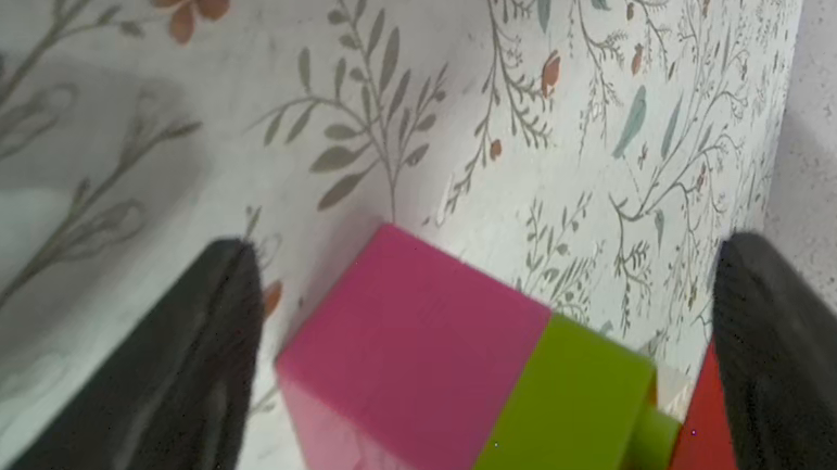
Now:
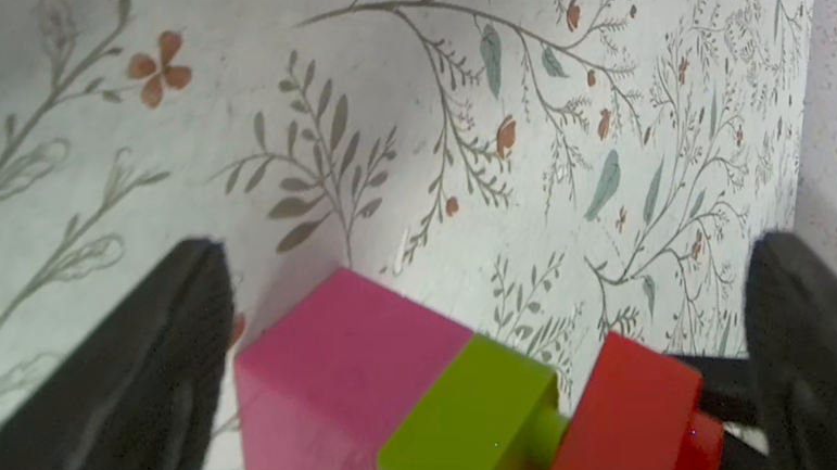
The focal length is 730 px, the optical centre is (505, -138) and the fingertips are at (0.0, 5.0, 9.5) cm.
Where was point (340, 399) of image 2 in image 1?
[404, 395]
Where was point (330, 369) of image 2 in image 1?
[389, 355]
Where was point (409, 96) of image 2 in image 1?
[463, 29]
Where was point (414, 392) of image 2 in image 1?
[496, 388]
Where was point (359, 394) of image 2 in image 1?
[425, 387]
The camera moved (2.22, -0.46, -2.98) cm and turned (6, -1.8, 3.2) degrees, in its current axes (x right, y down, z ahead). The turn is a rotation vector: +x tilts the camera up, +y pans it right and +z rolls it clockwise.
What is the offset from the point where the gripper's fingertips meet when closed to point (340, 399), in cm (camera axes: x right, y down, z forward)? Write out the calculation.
In image 1: (404, 395)
Lens distortion: small
With the camera's turn undone = (404, 395) rotated by (-6, 1.8, -3.2) degrees = (454, 525)
Shift in y = 525 − 399 = 126 px
Pixels from centre = 525 − (-138) = 663 px
Depth = (focal length × move down − pixels from centre × move ahead) ÷ shift = (730 × (-0.46) − 663 × (-2.98)) ÷ 126 = (-335.8 − (-1975.74)) ÷ 126 = 1639.94 ÷ 126 = 13.0 cm
Right of the camera ≈ -2.9 cm
Down from the camera ≈ 9.0 cm
Offset = (right, down, depth) − fingertips = (-2.9, 9.0, 13.0) − (0.0, 5.0, 9.5) = (-2.9, 4.0, 3.5) cm
Would the fingertips close on that exact spot? no
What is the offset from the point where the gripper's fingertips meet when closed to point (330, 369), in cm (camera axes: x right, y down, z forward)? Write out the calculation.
In image 1: (389, 355)
Lens distortion: small
With the camera's turn undone = (389, 355) rotated by (-6, 1.8, -3.2) degrees = (436, 479)
Shift in y = 479 − 369 = 110 px
Pixels from centre = 479 − (-138) = 617 px
Depth = (focal length × move down − pixels from centre × move ahead) ÷ shift = (730 × (-0.46) − 617 × (-2.98)) ÷ 110 = (-335.8 − (-1838.66)) ÷ 110 = 1502.86 ÷ 110 = 13.7 cm
Right of the camera ≈ -3.2 cm
Down from the camera ≈ 9.0 cm
Offset = (right, down, depth) − fingertips = (-3.2, 9.0, 13.7) − (0.0, 5.0, 9.5) = (-3.2, 4.0, 4.2) cm
Would the fingertips close on that exact spot? no
